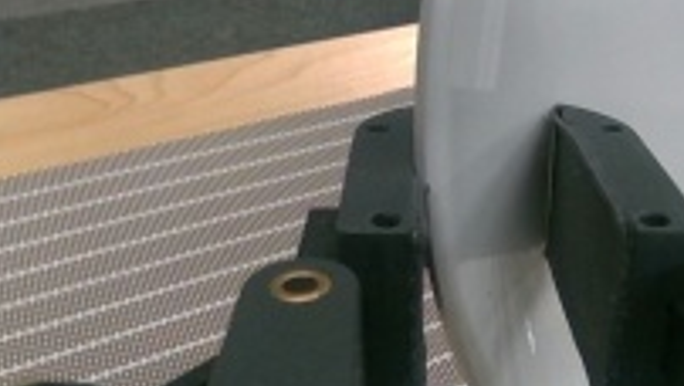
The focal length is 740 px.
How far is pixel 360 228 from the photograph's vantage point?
7.8cm

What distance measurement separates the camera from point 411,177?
0.289ft

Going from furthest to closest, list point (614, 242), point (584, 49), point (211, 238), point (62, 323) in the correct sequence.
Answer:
point (211, 238) > point (62, 323) > point (584, 49) > point (614, 242)

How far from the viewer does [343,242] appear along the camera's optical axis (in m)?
0.08

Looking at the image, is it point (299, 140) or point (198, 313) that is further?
point (299, 140)

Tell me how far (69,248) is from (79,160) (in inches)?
1.84

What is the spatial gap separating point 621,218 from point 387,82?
30.1 cm

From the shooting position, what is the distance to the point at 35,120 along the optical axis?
13.06 inches

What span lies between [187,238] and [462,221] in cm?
21.3

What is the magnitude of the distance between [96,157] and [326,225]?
0.25 m

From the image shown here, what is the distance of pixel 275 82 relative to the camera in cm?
36.1

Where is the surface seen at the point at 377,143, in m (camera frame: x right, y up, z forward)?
(0.005, 0.007, 0.097)

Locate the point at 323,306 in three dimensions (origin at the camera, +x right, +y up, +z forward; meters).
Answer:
(-0.001, -0.010, 0.070)

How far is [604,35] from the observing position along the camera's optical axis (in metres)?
0.11

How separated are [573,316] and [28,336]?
219 mm

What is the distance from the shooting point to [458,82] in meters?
0.09

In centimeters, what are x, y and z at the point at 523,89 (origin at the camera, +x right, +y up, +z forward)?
(2.4, 1.4, 9.6)

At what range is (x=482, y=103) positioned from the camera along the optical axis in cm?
9.1

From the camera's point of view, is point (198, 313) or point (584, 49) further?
point (198, 313)

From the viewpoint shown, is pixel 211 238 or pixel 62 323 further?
pixel 211 238

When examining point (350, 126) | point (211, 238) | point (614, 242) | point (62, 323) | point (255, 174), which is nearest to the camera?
point (614, 242)

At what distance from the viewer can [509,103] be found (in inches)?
3.72

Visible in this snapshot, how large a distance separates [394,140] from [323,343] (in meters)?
0.04
